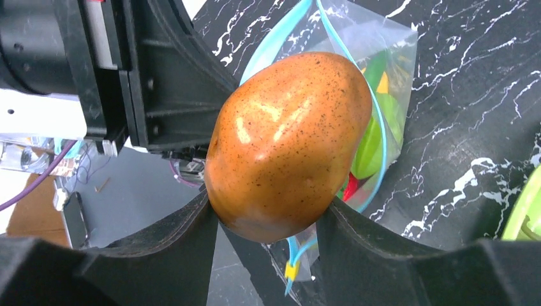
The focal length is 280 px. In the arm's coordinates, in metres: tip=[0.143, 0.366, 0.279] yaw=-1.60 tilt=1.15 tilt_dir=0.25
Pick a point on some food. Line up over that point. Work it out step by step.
Food: pixel (291, 122)
Where the gripper would land: (267, 191)
Offset right in the image ≈ 0.040 m
Offset up in the image ≈ 0.017 m
Image right, in the arm's axes = (cos(yaw), sin(yaw)) = (cos(-1.60), sin(-1.60)) = (-0.029, -1.000)
Image up, in the arm's axes = (-sin(yaw), cos(yaw)) = (1.000, -0.029)
Move = offset right × image right + offset up × image up = 0.040 × (-0.029, -1.000) + 0.017 × (1.000, -0.029) = (0.016, -0.040) m
Target = tip + move = (0.143, 0.366) + (0.016, -0.040) = (0.159, 0.326) m
Length of the move = √(0.016² + (-0.040)²) = 0.043 m
Lined up already (within 0.02 m)? 0.043 ≥ 0.02, so no
